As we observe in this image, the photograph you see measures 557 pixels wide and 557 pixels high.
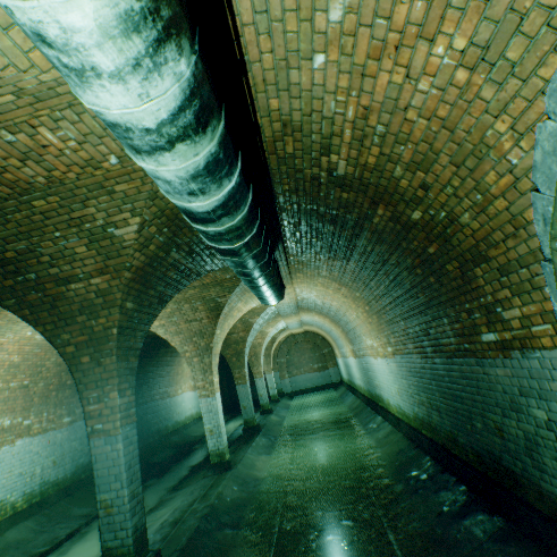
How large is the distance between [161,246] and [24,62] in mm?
2872

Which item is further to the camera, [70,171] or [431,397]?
[431,397]

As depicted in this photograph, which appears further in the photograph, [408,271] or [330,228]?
[330,228]

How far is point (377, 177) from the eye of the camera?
3.83 m

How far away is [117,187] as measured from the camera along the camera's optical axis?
12.0ft

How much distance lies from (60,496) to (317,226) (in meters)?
10.3

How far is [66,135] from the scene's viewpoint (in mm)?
2864

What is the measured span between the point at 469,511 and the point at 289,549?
2654mm

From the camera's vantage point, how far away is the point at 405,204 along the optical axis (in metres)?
4.00

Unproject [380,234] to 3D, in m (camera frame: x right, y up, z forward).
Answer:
(1.38, 0.61, 5.07)

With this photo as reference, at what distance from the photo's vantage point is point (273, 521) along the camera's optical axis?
21.1ft

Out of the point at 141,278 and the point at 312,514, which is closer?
the point at 141,278

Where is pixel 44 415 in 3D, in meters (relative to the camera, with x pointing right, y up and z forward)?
(-6.61, -3.87, 9.85)

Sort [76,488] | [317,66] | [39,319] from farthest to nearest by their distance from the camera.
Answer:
[76,488] → [39,319] → [317,66]

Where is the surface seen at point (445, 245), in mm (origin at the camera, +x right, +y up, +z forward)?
(1771, 355, 4018)

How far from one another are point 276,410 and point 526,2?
1993 centimetres

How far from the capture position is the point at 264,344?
19707 millimetres

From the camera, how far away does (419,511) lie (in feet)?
18.6

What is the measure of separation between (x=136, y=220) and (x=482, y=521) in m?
5.50

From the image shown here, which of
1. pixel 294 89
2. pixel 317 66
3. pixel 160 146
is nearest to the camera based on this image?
pixel 160 146

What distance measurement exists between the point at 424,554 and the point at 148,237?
5.16 metres

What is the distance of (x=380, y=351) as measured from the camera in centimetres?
1002

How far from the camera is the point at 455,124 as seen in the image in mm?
2641
